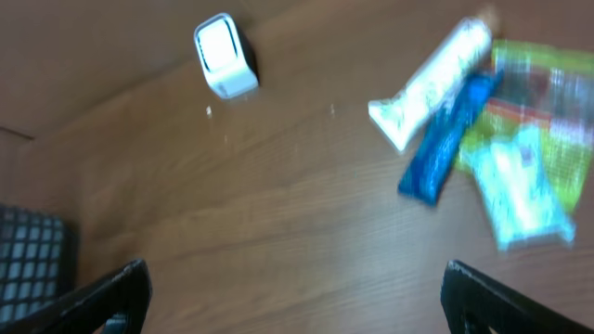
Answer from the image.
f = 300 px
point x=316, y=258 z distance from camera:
446 millimetres
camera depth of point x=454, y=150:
371 millimetres
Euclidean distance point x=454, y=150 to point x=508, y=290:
338 millimetres
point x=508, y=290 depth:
71 millimetres
